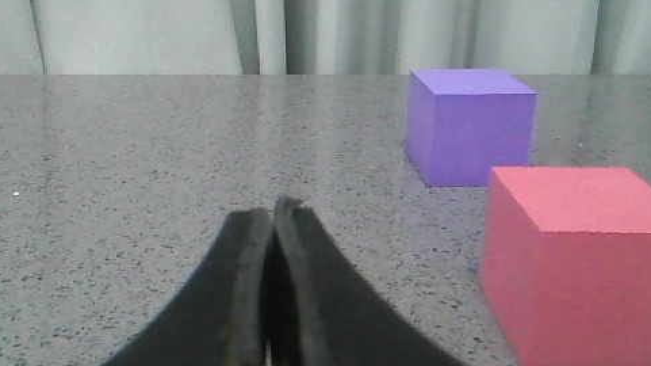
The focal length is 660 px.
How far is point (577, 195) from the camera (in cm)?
26.5
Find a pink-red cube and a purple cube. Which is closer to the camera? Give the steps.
Pink-red cube: pixel (589, 266), depth ≈ 24.0 cm
Purple cube: pixel (470, 125), depth ≈ 40.0 cm
Depths: 24.0 < 40.0
Closer to the camera: pink-red cube
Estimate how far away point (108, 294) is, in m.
0.300
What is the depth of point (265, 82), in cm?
64.3
